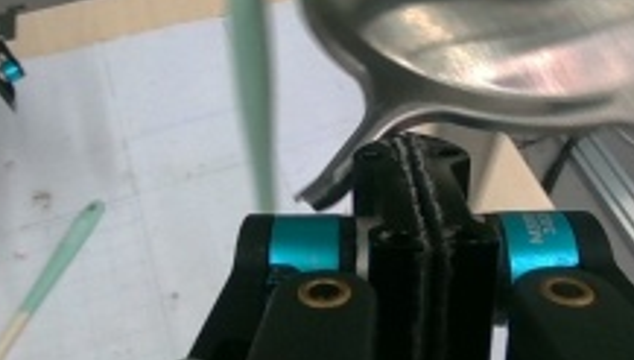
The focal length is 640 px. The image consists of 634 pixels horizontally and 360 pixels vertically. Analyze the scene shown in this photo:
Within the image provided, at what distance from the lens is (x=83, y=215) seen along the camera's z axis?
545mm

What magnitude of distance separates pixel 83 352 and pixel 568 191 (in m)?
1.093

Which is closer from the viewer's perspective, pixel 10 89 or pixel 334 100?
pixel 10 89

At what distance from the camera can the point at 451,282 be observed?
0.081 m

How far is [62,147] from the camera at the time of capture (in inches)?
23.08

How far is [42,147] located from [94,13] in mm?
198

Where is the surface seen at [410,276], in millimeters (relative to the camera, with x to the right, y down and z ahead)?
(12, 12, 81)

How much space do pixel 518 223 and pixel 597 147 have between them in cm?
136.1

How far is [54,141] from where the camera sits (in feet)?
1.938

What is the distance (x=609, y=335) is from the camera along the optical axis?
2.44 inches

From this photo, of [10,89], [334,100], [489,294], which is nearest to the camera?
[489,294]

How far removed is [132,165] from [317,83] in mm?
190

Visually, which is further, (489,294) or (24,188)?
(24,188)

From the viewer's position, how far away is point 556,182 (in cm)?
133.1

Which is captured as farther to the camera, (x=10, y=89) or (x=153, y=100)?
(x=153, y=100)

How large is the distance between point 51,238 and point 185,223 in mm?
111

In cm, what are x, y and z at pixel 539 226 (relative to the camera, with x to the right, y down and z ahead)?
(3.1, 0.7, 8.8)

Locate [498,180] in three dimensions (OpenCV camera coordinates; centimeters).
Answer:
(16.5, 0.0, 57.1)

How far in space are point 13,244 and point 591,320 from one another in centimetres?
54.7

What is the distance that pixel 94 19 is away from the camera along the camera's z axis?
70.2 centimetres

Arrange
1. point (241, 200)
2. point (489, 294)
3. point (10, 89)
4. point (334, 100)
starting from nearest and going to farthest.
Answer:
point (489, 294), point (10, 89), point (241, 200), point (334, 100)

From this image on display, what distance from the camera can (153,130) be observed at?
595 millimetres

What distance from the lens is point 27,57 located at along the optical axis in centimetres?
66.5
